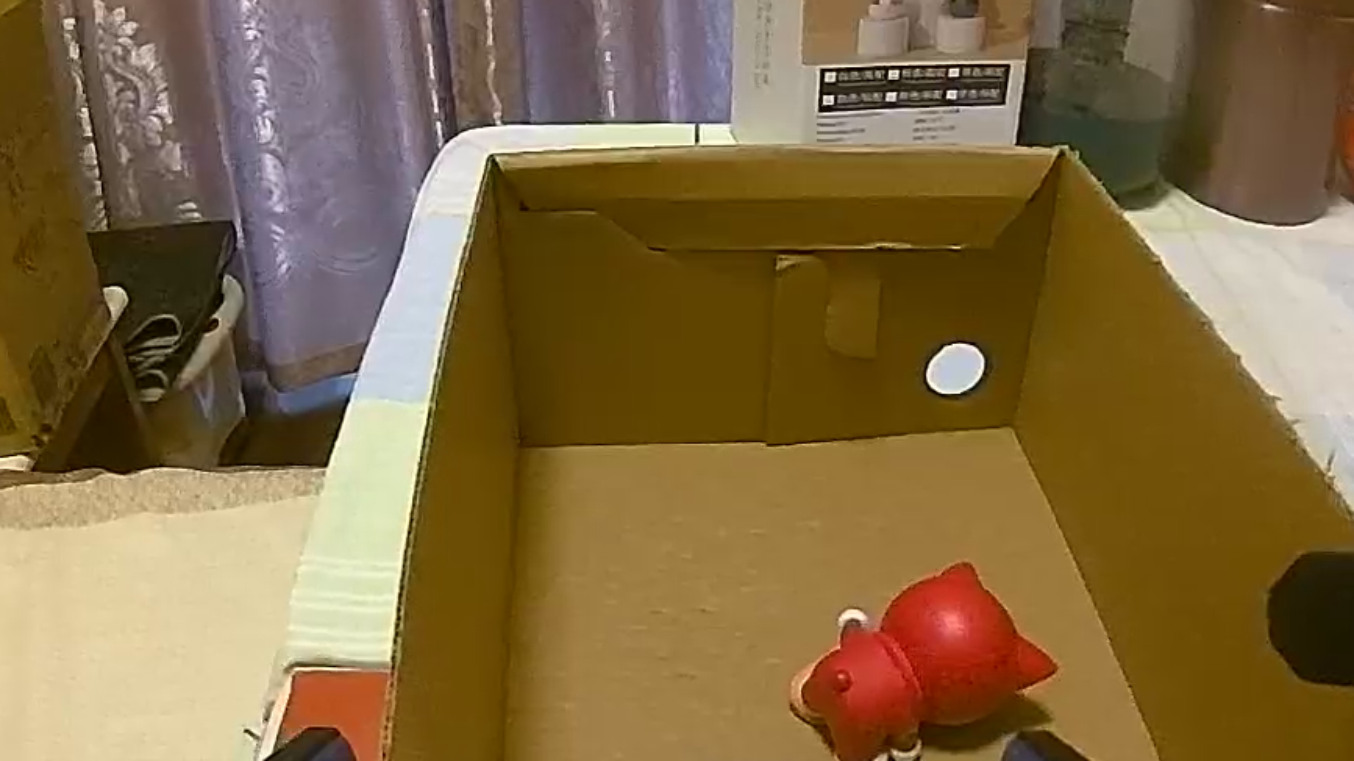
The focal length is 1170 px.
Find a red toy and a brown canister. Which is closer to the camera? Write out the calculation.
Red toy: at (940, 657), depth ≈ 33.9 cm
Brown canister: at (1278, 36), depth ≈ 58.6 cm
Comparison: 33.9 < 58.6
Closer: red toy
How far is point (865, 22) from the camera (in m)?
0.558
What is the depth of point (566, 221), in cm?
40.7
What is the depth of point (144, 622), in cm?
76.8
